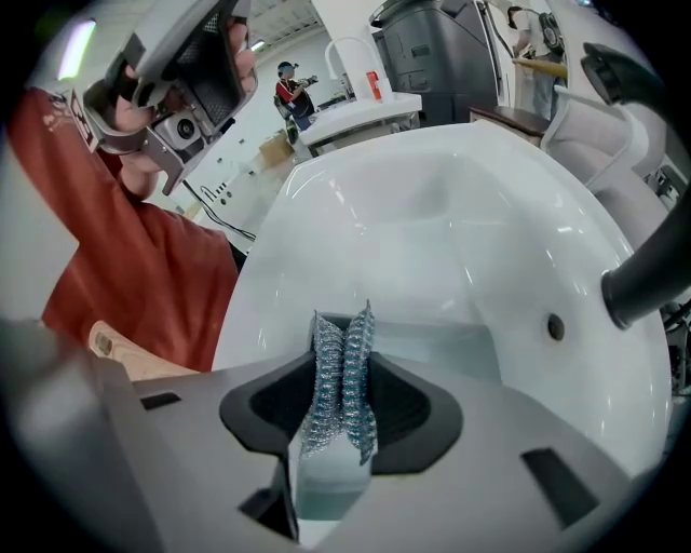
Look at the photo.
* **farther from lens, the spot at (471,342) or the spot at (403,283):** the spot at (403,283)
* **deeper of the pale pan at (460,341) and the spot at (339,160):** the spot at (339,160)
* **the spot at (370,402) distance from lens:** 3.1 inches
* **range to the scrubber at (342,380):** 3.2 inches
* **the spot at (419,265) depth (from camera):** 8.3 inches
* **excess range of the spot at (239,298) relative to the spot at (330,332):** 1.8 inches
